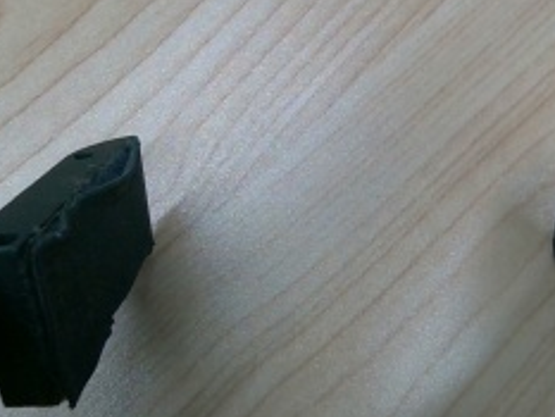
Question: Measured from the camera, is the spot at pixel (55, 396) farther than the spot at pixel (251, 294)? (Y/N)
Answer: N

Question: Is the spot at pixel (148, 249) nearer than 7 cm to the camera or not? (Y/N)
Answer: N

Question: how far away is the spot at pixel (379, 384) from the spot at pixel (251, 294)
Give it in cm.
Answer: 2.8 cm

